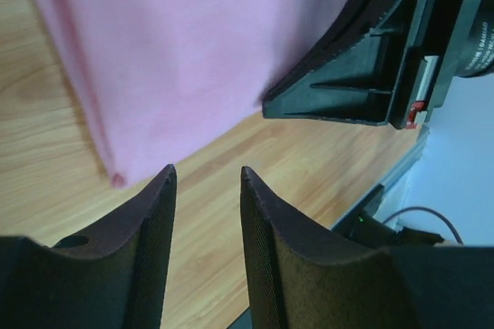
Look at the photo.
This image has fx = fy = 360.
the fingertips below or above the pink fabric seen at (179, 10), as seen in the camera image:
Below.
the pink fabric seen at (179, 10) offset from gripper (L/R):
Left: 1.5 centimeters.
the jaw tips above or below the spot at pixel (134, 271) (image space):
Above.
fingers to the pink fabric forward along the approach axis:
7.7 centimeters.
